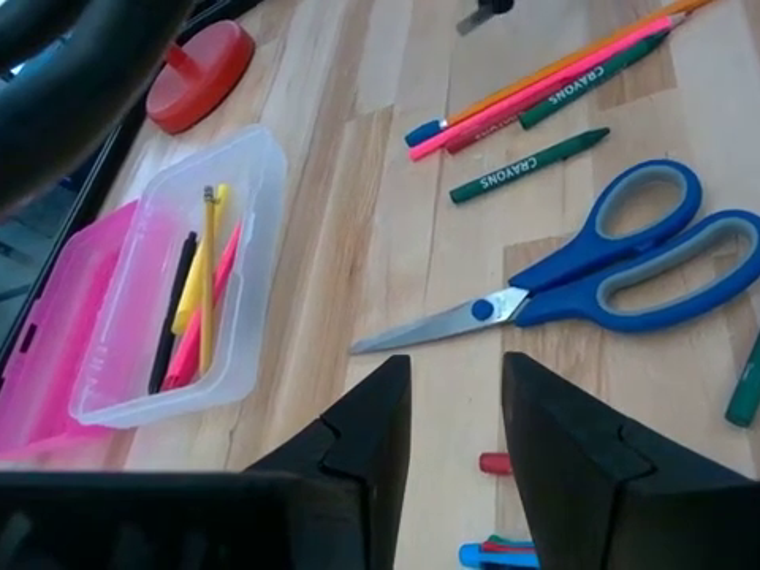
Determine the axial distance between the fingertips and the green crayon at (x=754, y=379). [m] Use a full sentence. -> The axial distance from the jaws to the green crayon at (x=754, y=379) is 0.056 metres.
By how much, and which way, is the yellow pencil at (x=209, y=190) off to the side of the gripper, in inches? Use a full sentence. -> The lateral shift required before the jaws line up with the yellow pencil at (x=209, y=190) is 7.0 inches to the left.
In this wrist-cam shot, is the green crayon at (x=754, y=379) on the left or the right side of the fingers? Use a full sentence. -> Horizontally, the green crayon at (x=754, y=379) is offset from the gripper to the right.
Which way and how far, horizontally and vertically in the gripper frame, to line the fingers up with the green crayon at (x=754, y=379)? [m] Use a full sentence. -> In the tool frame, pointing the fingers straight at the green crayon at (x=754, y=379) calls for a shift of 0.106 metres to the right and 0.032 metres down.
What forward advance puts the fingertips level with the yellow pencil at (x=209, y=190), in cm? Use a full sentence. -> Looking down the gripper's axis, the fingertips are behind the yellow pencil at (x=209, y=190) by 32.5 centimetres.
